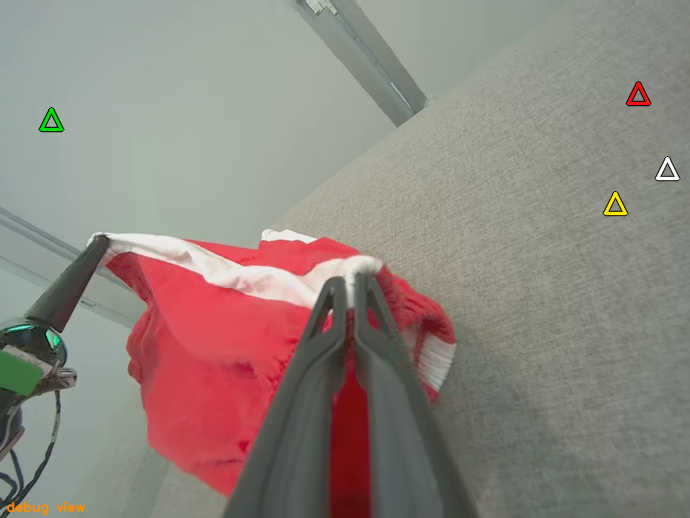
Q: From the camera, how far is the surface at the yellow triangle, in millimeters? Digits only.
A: 141
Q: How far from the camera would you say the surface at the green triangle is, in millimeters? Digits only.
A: 681
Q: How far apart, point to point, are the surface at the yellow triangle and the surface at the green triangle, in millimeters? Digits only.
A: 922
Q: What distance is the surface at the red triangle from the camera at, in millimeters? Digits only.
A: 161
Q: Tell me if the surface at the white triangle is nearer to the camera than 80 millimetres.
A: no
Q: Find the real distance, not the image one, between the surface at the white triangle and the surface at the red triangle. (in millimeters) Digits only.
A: 52
